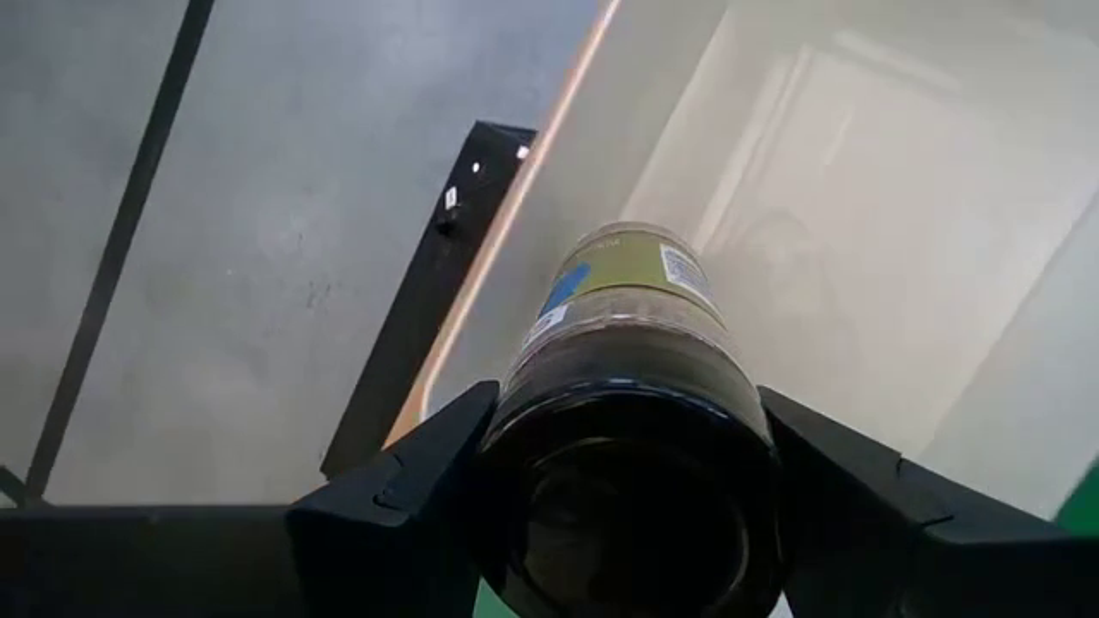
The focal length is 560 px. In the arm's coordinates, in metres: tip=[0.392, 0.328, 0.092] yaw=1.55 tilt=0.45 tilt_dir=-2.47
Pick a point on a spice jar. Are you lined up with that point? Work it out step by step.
Spice jar: pixel (631, 368)
Spot straight below the gripper: (606, 411)
Error right in the image: about 0.011 m
Error up in the image: about 0.012 m
Image right, in the arm's axes = (cos(yaw), sin(yaw)) = (cos(1.55), sin(1.55)) = (0.021, 1.000)
Image up, in the arm's axes = (-sin(yaw), cos(yaw)) = (-1.000, 0.021)
Move = error right * image right + error up * image up = 0.011 * (0.021, 1.000) + 0.012 * (-1.000, 0.021) = (-0.012, 0.011) m
New position = tip + move = (0.392, 0.328) + (-0.012, 0.011) = (0.380, 0.339) m
Length of the move = sqrt((-0.012)^2 + 0.011^2) = 0.016 m
Lined up (within 0.02 m)? 0.016 < 0.02, so yes
